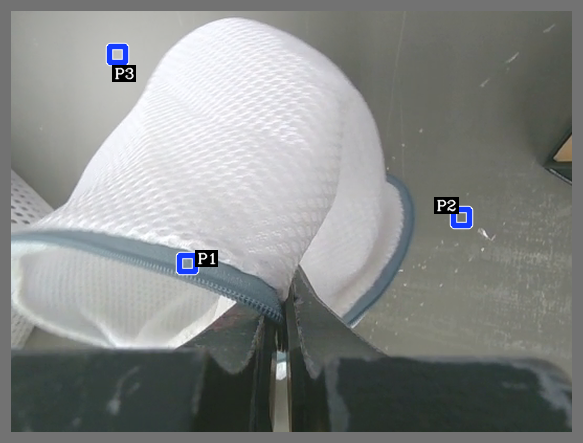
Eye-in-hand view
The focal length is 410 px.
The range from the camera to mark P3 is 0.38 metres.
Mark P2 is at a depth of 0.30 metres.
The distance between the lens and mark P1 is 0.10 metres.
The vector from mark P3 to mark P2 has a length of 0.34 metres.
